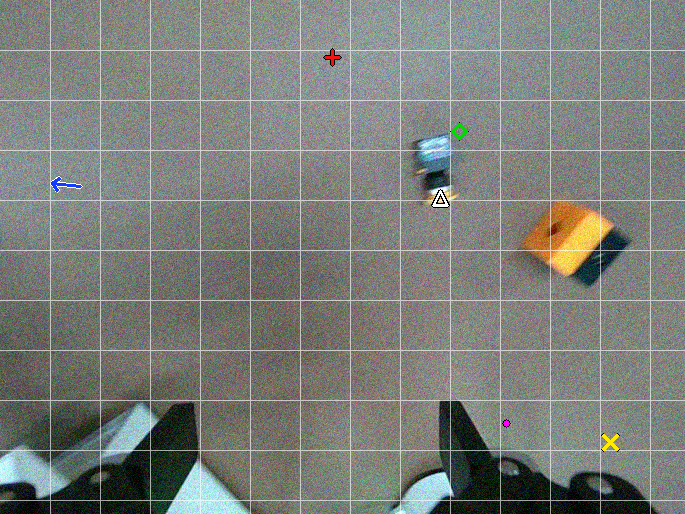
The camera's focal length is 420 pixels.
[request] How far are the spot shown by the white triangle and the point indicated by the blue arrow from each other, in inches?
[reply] I get 18.7 in.
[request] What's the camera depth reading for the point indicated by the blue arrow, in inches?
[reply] It's about 20.0 in away.
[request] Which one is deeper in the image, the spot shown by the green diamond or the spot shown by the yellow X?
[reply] That's the spot shown by the yellow X.
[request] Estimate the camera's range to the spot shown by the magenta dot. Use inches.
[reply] Approximately 25.2 in.
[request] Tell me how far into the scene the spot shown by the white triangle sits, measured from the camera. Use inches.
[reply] About 19.4 in from the camera.
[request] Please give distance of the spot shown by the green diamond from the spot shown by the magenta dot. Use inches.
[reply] The distance is about 17.7 in.
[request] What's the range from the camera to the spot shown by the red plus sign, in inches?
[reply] Depth: 18.3 in.
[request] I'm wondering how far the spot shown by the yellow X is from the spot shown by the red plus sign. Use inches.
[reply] Approximately 27.8 in.
